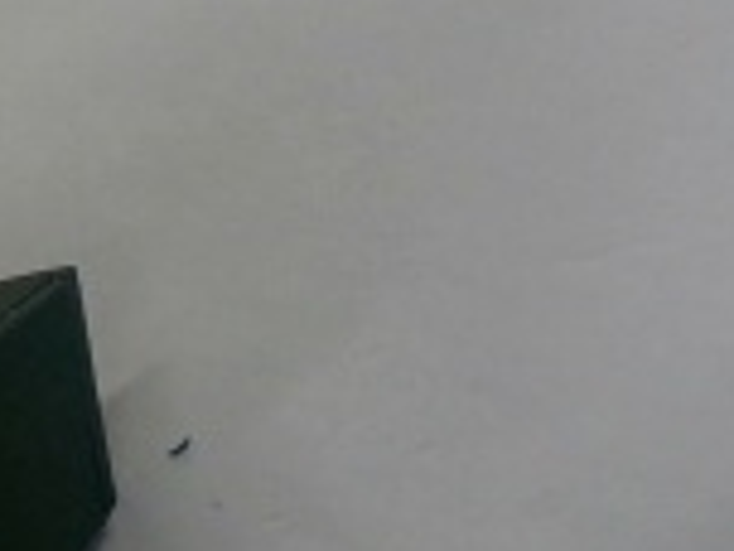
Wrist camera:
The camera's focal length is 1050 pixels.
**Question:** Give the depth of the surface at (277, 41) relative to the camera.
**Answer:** The depth is 4.8 inches.

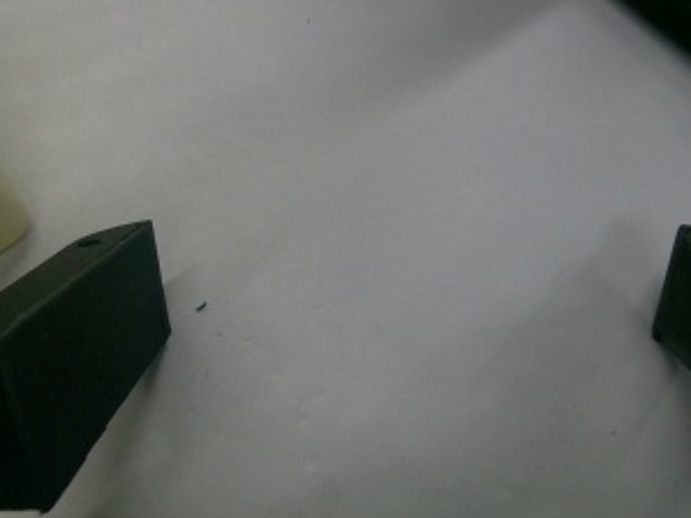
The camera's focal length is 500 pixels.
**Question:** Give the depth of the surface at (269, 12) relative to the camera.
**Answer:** The depth is 5.1 inches.

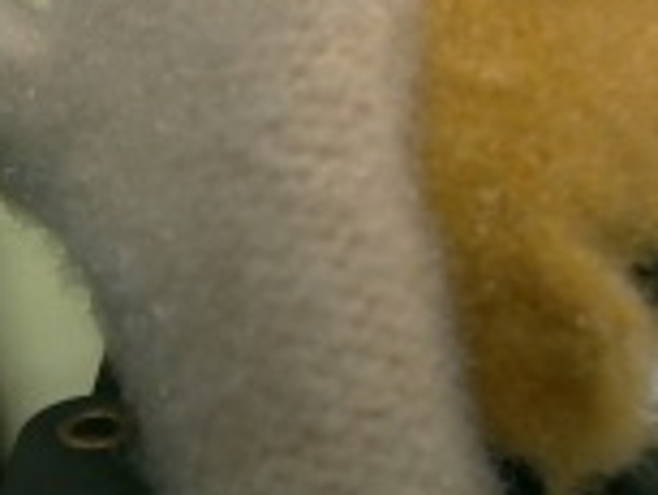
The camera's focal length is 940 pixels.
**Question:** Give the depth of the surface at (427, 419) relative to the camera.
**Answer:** The depth is 2.6 inches.

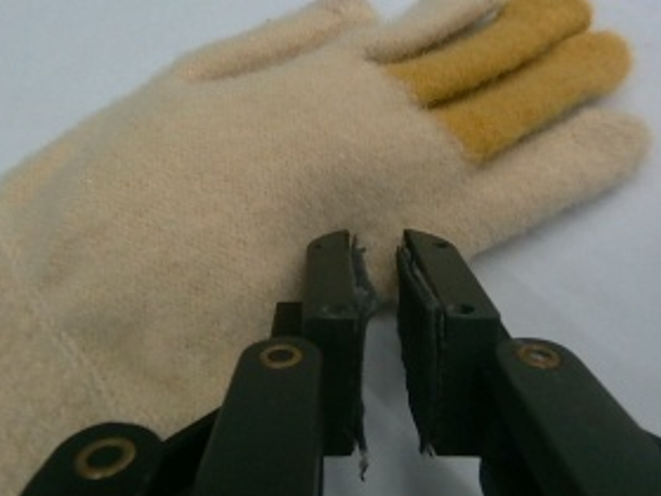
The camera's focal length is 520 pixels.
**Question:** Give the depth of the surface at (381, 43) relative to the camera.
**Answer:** The depth is 4.9 inches.

